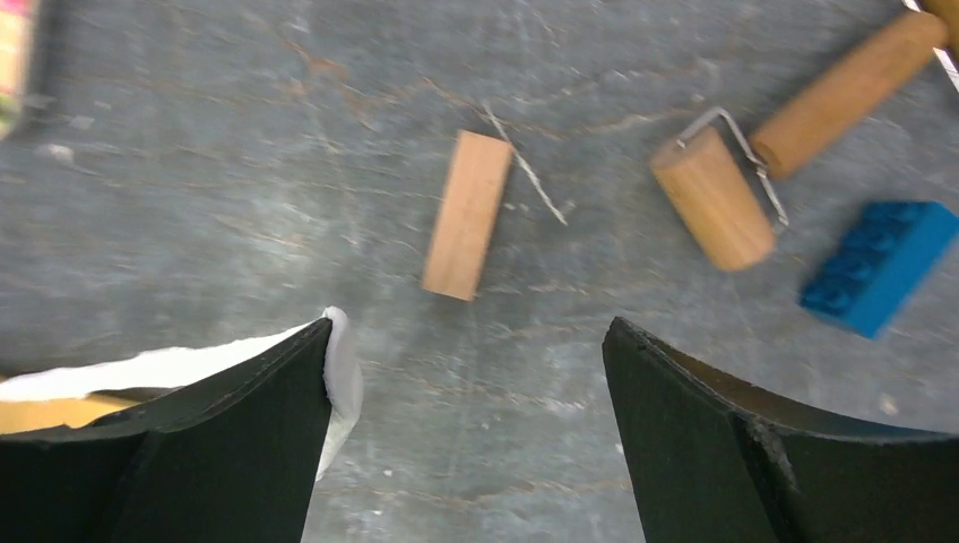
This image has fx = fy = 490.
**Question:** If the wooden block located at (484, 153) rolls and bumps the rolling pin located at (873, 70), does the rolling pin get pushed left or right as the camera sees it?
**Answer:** right

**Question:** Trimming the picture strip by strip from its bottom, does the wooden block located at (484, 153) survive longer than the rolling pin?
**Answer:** no

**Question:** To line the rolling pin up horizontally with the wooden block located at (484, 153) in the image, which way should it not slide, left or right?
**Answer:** right

